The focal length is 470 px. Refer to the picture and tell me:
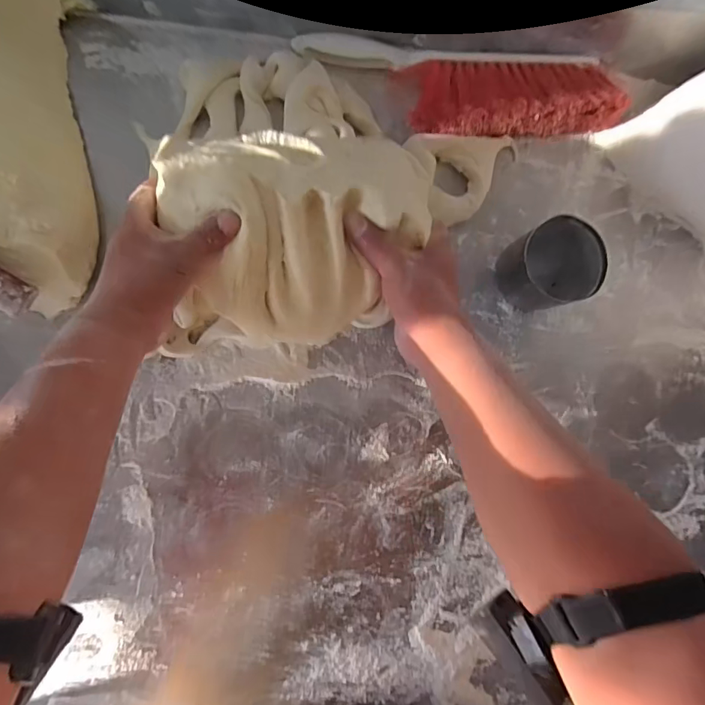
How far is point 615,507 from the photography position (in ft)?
0.912

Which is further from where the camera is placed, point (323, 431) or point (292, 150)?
point (323, 431)

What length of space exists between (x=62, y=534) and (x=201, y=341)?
221mm

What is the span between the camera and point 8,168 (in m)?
0.416

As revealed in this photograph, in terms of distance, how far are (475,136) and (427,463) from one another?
344 millimetres

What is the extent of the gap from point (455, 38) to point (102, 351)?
449mm

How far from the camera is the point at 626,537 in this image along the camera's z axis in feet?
0.882

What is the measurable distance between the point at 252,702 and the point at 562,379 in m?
0.457

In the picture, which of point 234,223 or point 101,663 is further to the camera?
point 101,663

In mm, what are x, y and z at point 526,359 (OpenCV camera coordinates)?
(187, 8, 500)

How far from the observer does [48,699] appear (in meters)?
0.437

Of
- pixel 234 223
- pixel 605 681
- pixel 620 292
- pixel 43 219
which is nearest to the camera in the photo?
pixel 605 681

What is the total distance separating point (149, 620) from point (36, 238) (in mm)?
368

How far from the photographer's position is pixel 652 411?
19.94 inches

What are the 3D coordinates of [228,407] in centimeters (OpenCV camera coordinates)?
(-12.2, 5.4, 46.1)

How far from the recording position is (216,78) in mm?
460

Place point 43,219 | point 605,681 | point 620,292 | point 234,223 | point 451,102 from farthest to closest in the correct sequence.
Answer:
point 620,292
point 451,102
point 43,219
point 234,223
point 605,681

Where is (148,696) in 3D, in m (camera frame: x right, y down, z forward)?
(-0.197, 0.333, 0.452)

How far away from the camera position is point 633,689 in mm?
246

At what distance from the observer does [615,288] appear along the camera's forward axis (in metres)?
0.504

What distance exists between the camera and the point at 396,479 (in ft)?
1.558

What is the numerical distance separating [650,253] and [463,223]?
0.713 ft

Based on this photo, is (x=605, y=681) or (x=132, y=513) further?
(x=132, y=513)
